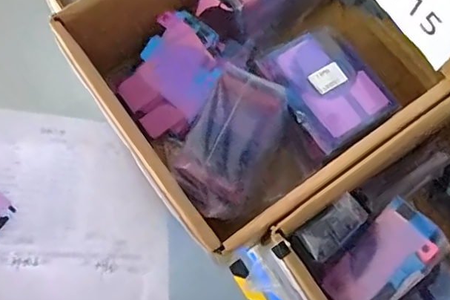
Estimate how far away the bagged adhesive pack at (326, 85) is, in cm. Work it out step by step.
Endpoints: (291, 39), (364, 132)
Real size ≈ 10.0 cm
Apparent size = √((364 - 291)² + (132 - 39)²) = 118 px
Focal length ≈ 490 px
Distance = focal length × real size / apparent size = 490 × 10.0 / 118 = 41.5 cm
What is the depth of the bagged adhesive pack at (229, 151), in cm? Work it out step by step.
Endpoints: (279, 85), (200, 212)
Real size ≈ 11.3 cm
Apparent size = √((279 - 200)² + (212 - 85)²) = 150 px
Distance = focal length × real size / apparent size = 490 × 11.3 / 150 = 36.9 cm
